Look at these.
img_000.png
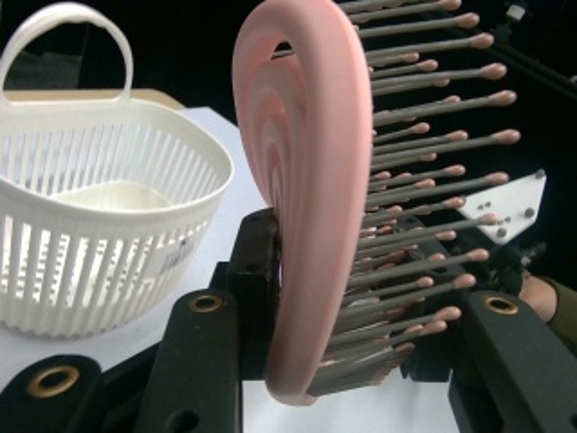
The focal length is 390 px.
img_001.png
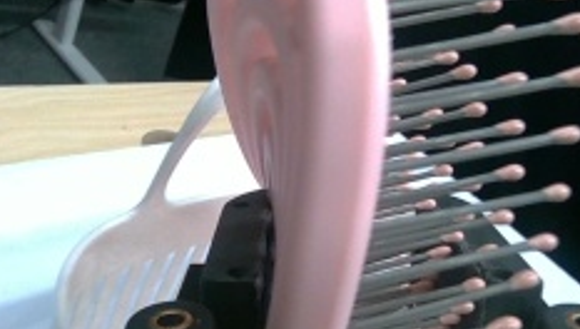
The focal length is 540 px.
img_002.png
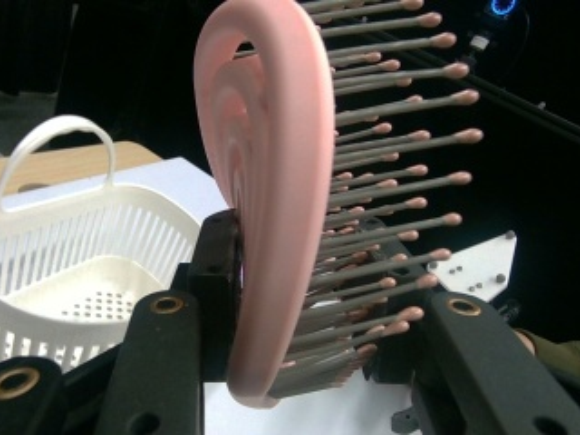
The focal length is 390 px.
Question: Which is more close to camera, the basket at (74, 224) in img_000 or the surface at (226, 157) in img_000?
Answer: the basket at (74, 224) in img_000

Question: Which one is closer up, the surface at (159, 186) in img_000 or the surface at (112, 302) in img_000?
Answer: the surface at (112, 302) in img_000

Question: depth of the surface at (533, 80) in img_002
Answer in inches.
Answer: 44.6 in

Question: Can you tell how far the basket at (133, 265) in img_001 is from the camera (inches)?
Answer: 5.7 in

